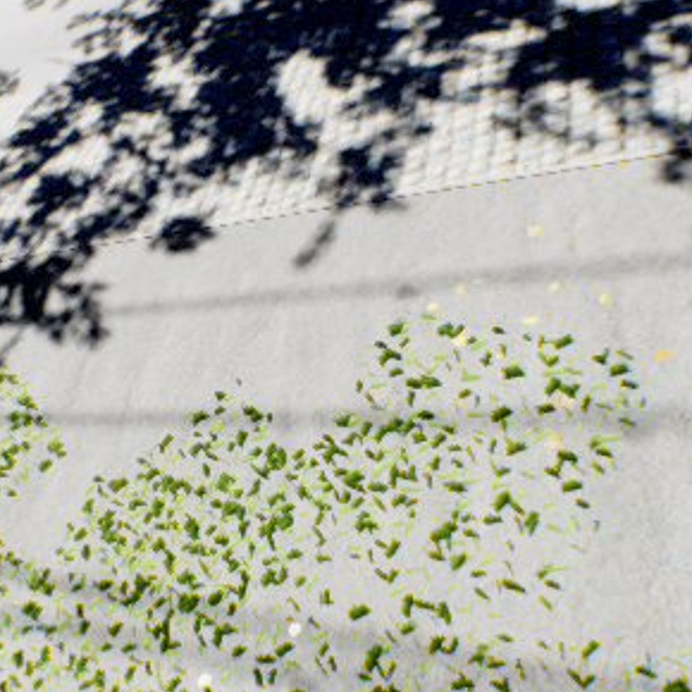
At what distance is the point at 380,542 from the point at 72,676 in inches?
77.2

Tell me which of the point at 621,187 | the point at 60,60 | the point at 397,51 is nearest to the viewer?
the point at 621,187

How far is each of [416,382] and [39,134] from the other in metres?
7.02

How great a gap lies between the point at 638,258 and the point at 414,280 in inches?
55.0

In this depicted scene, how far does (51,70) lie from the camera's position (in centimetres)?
1088

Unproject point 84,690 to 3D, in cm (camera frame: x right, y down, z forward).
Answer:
(-150, 197, 418)

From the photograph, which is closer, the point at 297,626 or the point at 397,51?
the point at 297,626

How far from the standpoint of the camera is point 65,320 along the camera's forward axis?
6.62m

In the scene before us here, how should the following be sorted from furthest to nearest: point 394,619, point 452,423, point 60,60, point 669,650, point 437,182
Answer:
point 60,60 > point 437,182 > point 452,423 > point 394,619 > point 669,650

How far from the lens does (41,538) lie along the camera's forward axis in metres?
5.03

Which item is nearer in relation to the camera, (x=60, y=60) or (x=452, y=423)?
(x=452, y=423)

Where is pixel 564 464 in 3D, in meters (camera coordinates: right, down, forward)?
(1.11, 0.62, 4.21)

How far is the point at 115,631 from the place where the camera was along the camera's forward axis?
4349mm

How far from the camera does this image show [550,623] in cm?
370

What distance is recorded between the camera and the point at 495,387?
467cm

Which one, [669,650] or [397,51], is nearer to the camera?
[669,650]

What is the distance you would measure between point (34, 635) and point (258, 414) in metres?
1.99

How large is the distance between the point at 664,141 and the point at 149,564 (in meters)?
4.42

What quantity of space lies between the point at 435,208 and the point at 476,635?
3233 mm

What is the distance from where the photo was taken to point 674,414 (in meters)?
4.22

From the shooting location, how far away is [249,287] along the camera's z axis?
6.05 m

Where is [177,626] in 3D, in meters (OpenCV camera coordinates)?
(-0.98, 1.61, 4.27)

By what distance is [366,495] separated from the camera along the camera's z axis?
446cm
